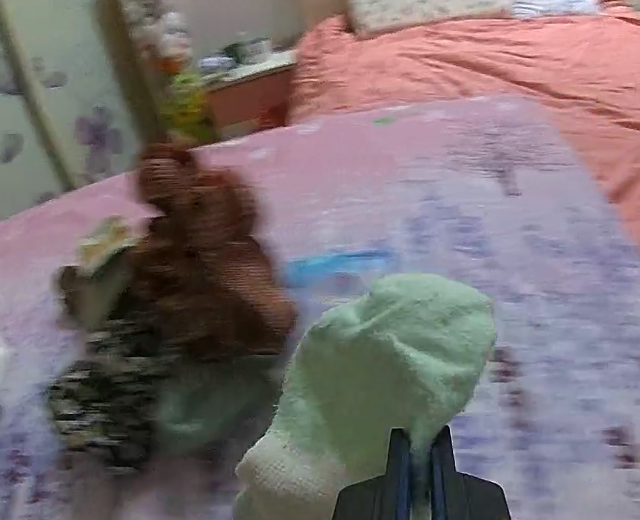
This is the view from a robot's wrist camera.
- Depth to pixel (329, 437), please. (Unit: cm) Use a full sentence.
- Relative to the camera, pixel (329, 437) sits at a depth of 12.7 cm.
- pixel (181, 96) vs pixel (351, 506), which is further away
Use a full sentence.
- When pixel (181, 96) and pixel (351, 506) are compared by camera distance, the farther is pixel (181, 96).
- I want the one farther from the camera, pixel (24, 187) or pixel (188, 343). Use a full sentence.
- From the camera's viewpoint, the farther of pixel (24, 187) and pixel (188, 343) is pixel (24, 187).
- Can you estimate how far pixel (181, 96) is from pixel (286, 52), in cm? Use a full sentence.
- The distance of pixel (286, 52) from pixel (181, 96) is about 52.0 cm.
